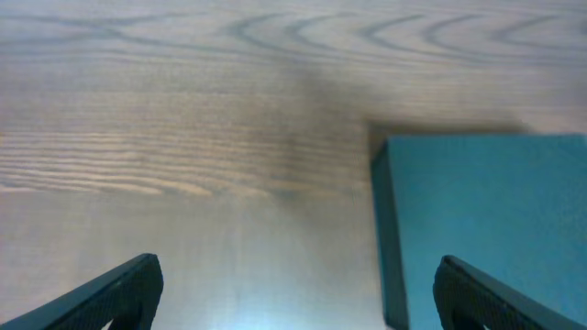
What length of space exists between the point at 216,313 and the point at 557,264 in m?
0.329

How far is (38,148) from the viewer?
384mm

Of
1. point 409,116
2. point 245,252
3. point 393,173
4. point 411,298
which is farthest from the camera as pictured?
point 409,116

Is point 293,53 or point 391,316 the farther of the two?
point 293,53

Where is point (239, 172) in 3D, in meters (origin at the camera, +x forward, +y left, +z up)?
(0.373, 0.070, -0.009)

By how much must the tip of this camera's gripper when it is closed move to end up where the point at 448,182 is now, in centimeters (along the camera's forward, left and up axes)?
(18.4, -14.5, 1.7)

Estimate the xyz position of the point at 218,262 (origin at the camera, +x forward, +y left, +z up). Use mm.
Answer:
(339, 88, -111)

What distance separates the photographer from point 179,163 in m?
0.377

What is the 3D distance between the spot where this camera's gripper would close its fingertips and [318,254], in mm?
258

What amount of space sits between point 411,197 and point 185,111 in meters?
0.303

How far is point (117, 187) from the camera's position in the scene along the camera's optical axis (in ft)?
1.204

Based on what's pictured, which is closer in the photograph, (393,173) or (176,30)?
(393,173)

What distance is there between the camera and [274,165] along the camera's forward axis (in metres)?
0.376

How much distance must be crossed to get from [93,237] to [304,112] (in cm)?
30.1

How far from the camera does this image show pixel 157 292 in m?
0.095

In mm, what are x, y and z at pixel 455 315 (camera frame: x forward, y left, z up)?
(83, -45, -43)

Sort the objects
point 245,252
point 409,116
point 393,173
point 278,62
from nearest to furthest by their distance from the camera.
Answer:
point 393,173
point 245,252
point 409,116
point 278,62

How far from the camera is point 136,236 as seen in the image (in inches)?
13.68

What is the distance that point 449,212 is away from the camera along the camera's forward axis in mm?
271

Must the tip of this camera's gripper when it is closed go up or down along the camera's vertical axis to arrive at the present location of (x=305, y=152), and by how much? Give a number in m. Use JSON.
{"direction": "up", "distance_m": 0.050}

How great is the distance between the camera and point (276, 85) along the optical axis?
0.414 metres

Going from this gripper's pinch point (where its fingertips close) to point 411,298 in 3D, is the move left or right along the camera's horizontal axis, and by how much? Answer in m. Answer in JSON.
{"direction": "right", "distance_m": 0.098}

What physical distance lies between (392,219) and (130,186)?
0.309 metres

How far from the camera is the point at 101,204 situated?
0.360 m

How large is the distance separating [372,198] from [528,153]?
16.2 centimetres

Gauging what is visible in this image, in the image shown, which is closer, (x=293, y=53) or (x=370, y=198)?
(x=370, y=198)

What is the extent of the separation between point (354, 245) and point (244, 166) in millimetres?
164
